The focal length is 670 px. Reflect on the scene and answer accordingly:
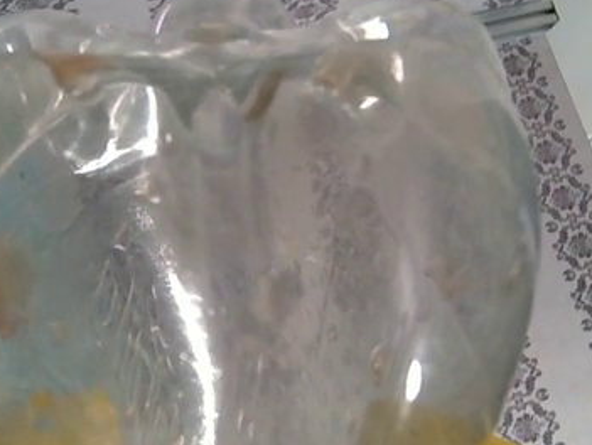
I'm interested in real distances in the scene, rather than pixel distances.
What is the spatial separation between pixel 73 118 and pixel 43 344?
0.092 ft

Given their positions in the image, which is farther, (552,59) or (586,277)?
(552,59)

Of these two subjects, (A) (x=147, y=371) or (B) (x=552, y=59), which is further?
(B) (x=552, y=59)

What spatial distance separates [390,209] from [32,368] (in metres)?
0.044

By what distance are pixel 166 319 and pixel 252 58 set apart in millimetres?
38

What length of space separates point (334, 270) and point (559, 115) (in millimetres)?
855

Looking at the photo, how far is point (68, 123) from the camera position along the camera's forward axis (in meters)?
0.079

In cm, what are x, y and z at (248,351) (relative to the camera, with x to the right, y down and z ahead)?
(-0.5, 1.3, 7.0)

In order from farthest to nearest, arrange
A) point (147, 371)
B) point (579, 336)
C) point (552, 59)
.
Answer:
point (552, 59) → point (579, 336) → point (147, 371)

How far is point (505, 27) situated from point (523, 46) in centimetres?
4.1

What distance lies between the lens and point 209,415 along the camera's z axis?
6.7 cm

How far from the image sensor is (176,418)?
0.066 metres

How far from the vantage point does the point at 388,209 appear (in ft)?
0.264

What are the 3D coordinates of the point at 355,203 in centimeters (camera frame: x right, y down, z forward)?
(0.7, -0.2, 8.0)

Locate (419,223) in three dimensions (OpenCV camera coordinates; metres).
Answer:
(0.014, 0.000, 0.080)

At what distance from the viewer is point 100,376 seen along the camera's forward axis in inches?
2.66

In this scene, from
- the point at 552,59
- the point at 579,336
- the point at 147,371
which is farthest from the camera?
the point at 552,59

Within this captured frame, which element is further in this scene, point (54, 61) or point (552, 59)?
point (552, 59)

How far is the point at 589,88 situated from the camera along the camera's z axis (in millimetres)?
2377

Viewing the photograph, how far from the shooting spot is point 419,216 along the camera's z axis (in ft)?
0.264

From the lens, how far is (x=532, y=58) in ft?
2.849

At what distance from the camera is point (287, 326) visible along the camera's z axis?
7.2 cm
